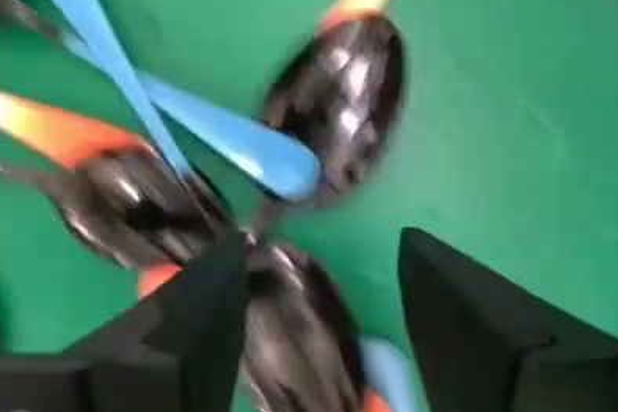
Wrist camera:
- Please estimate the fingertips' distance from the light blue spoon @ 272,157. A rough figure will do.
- About 6 centimetres
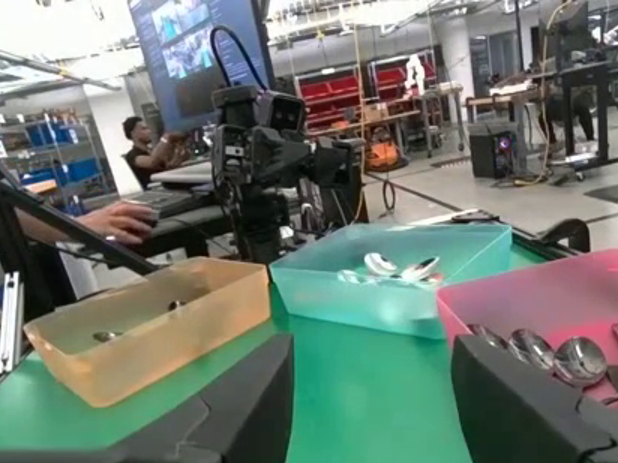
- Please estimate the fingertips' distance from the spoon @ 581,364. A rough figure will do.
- About 32 centimetres
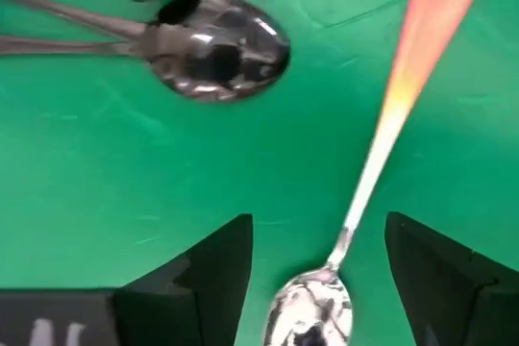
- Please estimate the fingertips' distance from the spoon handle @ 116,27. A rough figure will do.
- About 12 centimetres
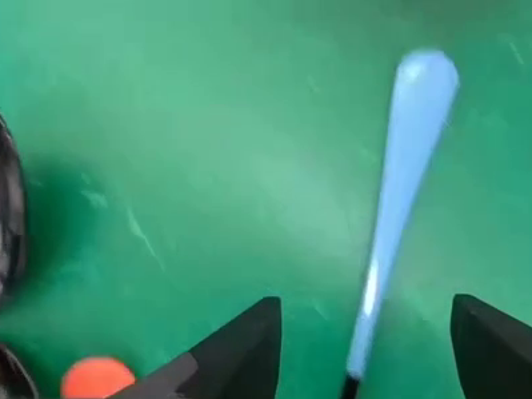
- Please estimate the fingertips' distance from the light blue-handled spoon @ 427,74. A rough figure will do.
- About 9 centimetres
